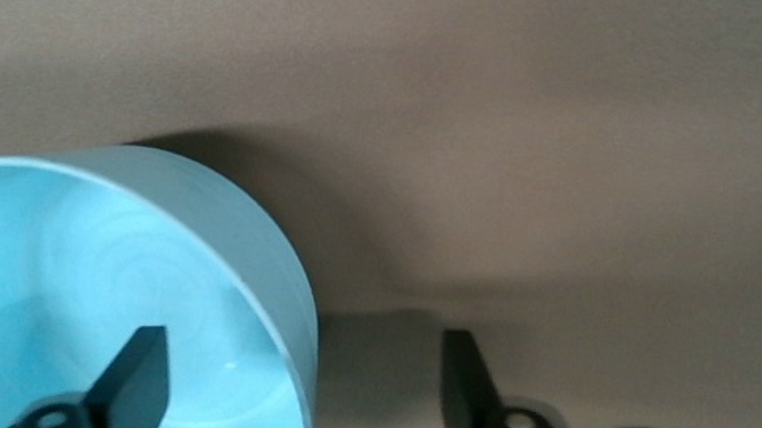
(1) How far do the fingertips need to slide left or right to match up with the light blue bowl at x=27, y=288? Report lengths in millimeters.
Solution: left 87
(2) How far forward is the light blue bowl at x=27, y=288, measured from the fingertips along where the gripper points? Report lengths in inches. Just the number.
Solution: 1.0
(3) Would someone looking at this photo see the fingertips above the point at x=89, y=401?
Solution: yes
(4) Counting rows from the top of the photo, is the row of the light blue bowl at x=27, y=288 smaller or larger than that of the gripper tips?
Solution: smaller
